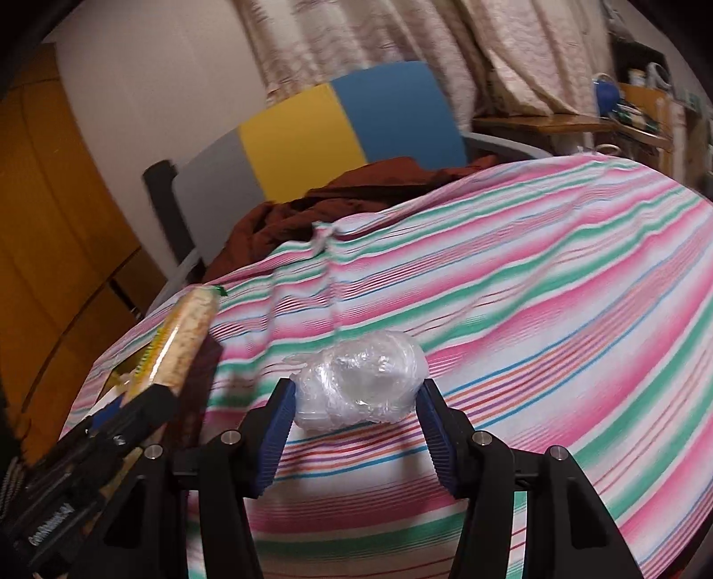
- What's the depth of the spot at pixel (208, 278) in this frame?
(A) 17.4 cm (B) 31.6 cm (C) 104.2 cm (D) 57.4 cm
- D
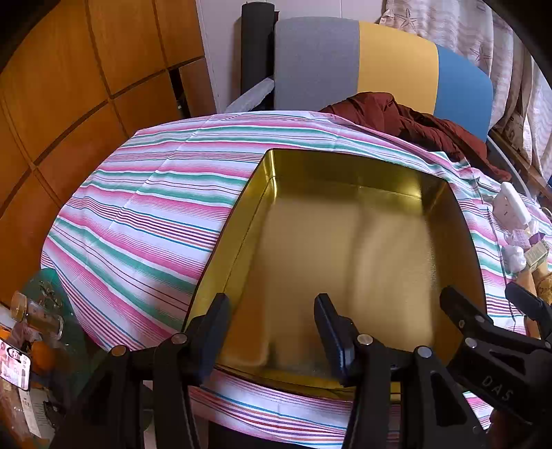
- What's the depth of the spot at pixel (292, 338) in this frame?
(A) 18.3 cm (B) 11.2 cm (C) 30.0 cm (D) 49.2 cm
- A
